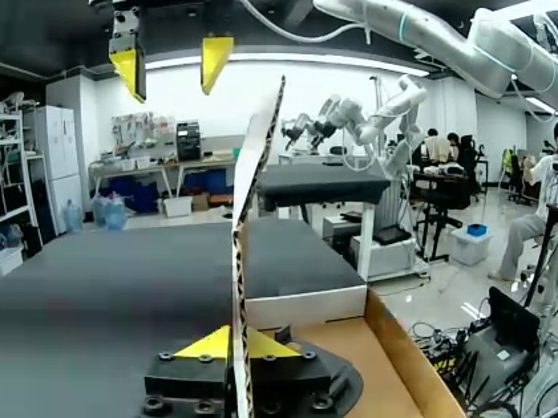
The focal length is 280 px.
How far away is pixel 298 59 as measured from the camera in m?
4.665

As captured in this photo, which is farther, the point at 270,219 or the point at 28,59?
the point at 28,59

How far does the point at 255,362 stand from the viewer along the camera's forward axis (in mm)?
80

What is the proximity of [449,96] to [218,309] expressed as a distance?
694.9 cm

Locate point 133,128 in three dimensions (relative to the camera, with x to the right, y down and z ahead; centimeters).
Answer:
(-259.7, -153.3, 448.0)

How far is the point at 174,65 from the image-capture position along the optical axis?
436.9 cm

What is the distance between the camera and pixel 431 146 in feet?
14.687

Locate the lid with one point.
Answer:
[241, 276]

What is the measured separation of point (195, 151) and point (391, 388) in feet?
14.802

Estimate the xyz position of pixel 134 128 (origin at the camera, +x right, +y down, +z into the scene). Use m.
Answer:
(-2.570, -1.530, 4.484)

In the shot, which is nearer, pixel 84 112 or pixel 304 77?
pixel 84 112

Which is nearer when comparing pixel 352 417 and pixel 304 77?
pixel 352 417

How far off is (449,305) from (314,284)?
5.418 ft

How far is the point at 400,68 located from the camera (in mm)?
5002

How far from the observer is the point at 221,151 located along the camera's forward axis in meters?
4.796

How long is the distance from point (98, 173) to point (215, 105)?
92.64 inches

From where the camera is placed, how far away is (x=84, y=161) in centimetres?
382.2

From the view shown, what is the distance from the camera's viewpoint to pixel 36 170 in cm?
276.8
